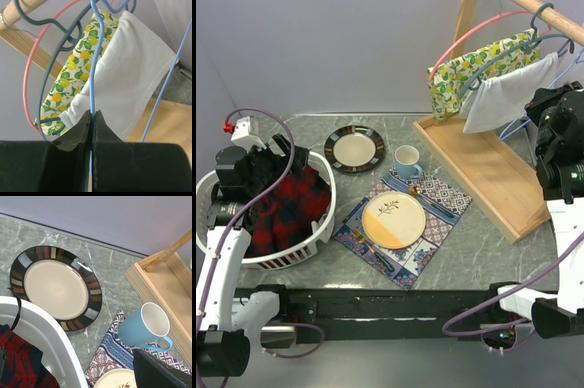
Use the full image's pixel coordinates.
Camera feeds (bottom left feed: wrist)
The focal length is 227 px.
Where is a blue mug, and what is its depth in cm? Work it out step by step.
Position in the image: (144, 327)
Endpoints: (123, 321), (169, 329)
Apparent size = √((169 - 123)² + (329 - 321)²) = 47 px
Physical size ≈ 10.4 cm
Distance from the camera = focal length · physical size / apparent size = 227 · 10.4 / 47 = 50.2 cm
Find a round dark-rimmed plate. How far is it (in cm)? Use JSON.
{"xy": [56, 287], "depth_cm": 53.1}
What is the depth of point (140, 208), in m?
0.60
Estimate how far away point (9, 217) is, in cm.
56.4
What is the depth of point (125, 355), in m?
0.55
